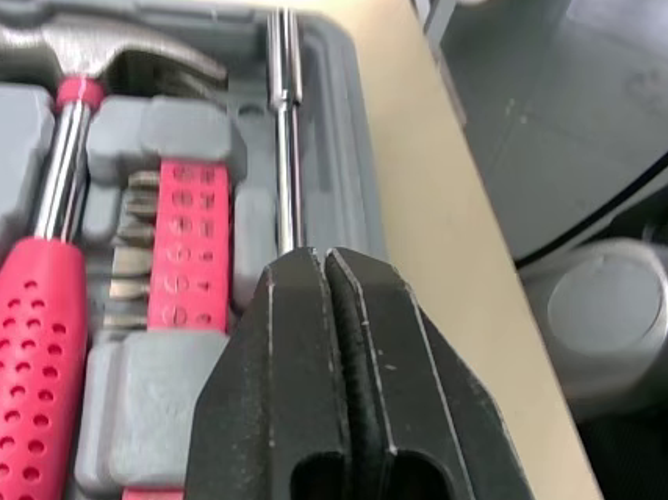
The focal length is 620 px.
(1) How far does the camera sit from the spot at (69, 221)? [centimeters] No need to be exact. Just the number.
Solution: 13
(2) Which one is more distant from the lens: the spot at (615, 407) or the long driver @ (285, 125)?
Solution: spot at (615, 407)
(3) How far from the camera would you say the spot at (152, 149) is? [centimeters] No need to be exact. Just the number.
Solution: 14
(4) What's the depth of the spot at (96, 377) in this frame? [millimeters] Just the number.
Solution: 111
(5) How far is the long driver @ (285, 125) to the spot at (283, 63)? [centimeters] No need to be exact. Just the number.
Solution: 2
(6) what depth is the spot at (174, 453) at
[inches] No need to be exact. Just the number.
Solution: 4
